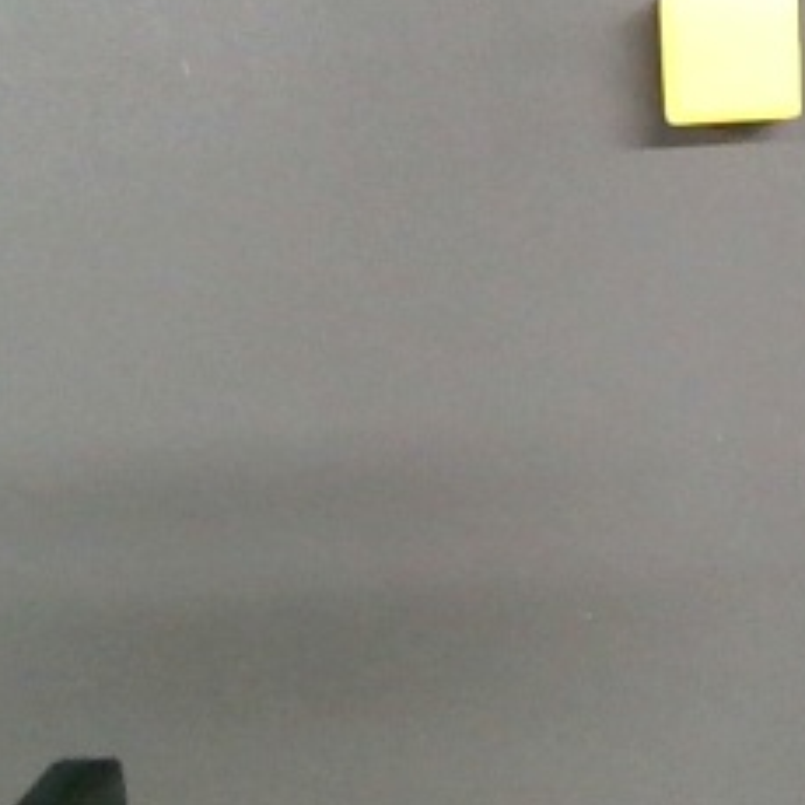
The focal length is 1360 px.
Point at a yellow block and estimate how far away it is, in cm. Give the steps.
Location: (729, 33)
Edge pixels: (661, 58), (798, 50)
Size in the image = √((798 - 661)² + (58 - 50)²) = 137 px
Physical size ≈ 5.0 cm
Distance from the camera = focal length · physical size / size in the image = 1360 · 5.0 / 137 = 49.6 cm
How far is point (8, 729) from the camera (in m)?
0.609
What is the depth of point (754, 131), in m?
0.552
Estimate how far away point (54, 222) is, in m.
0.567
